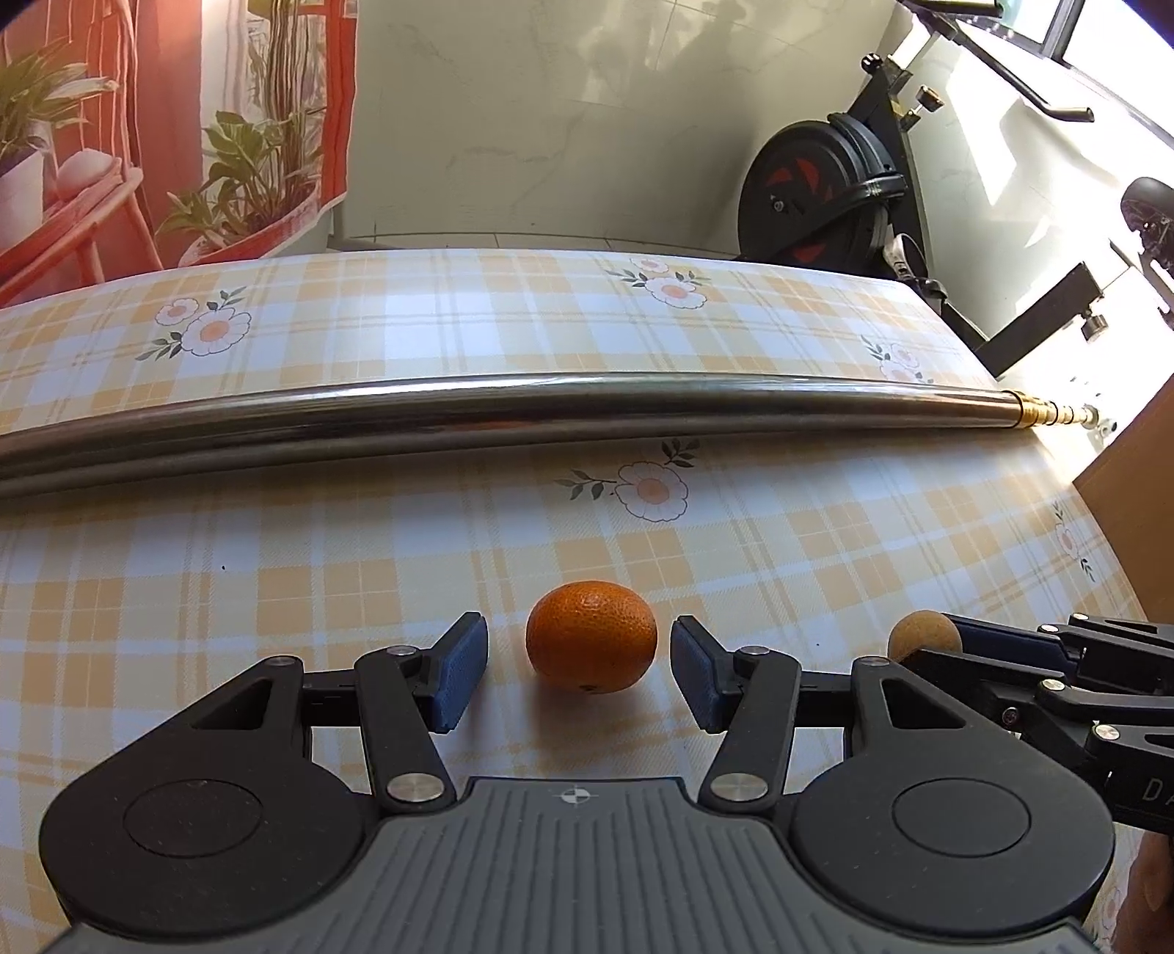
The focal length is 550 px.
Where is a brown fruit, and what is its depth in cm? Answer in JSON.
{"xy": [593, 630], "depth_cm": 14.4}
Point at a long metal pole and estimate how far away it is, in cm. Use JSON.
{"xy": [340, 422], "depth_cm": 18.0}
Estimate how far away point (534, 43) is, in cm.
86.6
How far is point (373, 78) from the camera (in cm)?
82.1
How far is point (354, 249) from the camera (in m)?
1.056
